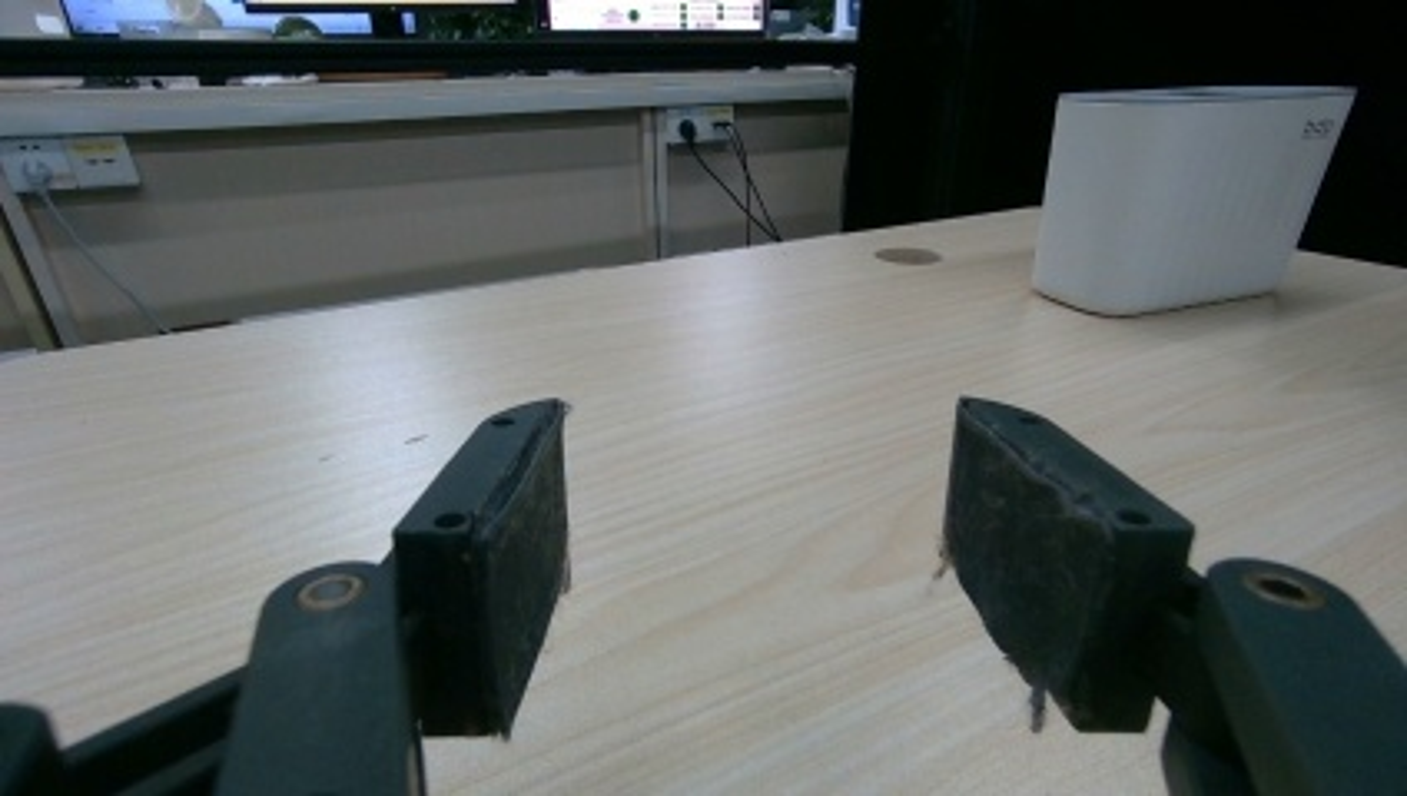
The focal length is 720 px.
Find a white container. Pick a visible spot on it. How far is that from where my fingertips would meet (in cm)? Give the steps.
Where the fingertips would meet: at (765, 446), depth ≈ 11.4 cm
White container: at (1186, 174), depth ≈ 36.2 cm
Forward = object depth − fingertip depth = 36.2 − 11.4 = 24.8 cm
Right of the fingertips ≈ 23.4 cm
Down from the fingertips ≈ -12.1 cm
Distance = √(forward² + right² + down²) = √(24.8² + 23.4² + (-12.1)²) = 36.2 cm
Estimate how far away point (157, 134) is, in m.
1.208
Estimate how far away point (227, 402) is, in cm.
30.9
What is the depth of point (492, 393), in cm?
31.6
